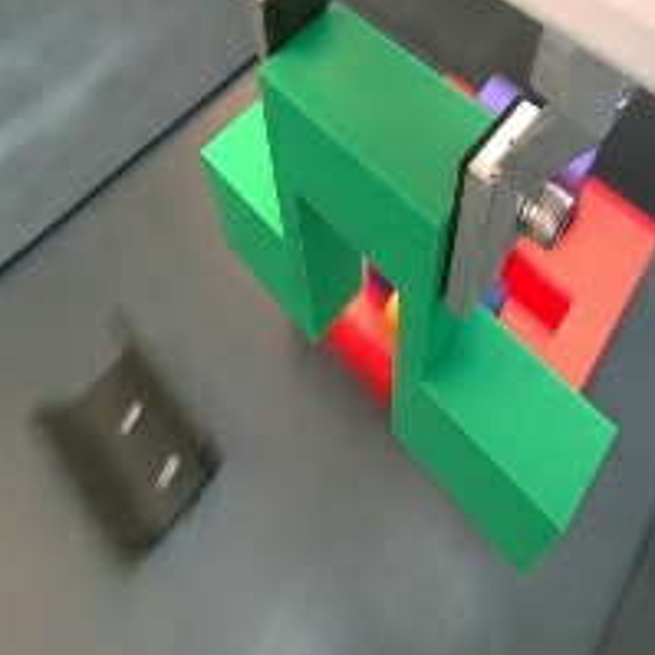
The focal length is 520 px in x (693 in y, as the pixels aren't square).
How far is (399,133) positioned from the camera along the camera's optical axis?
12.3cm

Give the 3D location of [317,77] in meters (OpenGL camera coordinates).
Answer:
(-0.003, 0.049, -0.133)

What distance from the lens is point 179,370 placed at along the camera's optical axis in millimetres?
454

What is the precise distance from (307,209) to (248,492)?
279 millimetres

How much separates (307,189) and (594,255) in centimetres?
35.3

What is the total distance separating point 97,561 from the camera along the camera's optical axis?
394 mm

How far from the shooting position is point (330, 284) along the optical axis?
202 mm

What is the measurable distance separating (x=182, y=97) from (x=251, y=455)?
32.5 cm

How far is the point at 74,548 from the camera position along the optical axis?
398mm

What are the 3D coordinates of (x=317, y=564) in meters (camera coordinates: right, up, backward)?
(-0.007, -0.132, -0.386)

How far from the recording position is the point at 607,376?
43.4cm

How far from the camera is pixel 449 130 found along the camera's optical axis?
0.122m

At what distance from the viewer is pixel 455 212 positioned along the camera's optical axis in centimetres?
11.3

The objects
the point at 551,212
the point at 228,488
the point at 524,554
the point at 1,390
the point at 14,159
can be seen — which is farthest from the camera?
the point at 14,159

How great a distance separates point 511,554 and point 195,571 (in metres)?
0.280

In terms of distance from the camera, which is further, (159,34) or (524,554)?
(159,34)

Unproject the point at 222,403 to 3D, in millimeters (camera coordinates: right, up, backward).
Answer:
(-88, -48, -440)

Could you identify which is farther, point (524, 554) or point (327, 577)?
point (327, 577)

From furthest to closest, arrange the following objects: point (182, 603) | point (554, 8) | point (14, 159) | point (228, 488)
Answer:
1. point (14, 159)
2. point (228, 488)
3. point (182, 603)
4. point (554, 8)

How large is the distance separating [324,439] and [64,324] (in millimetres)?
253

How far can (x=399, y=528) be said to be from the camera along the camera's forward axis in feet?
1.290

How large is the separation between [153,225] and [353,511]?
0.292m

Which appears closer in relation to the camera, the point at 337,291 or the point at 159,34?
the point at 337,291
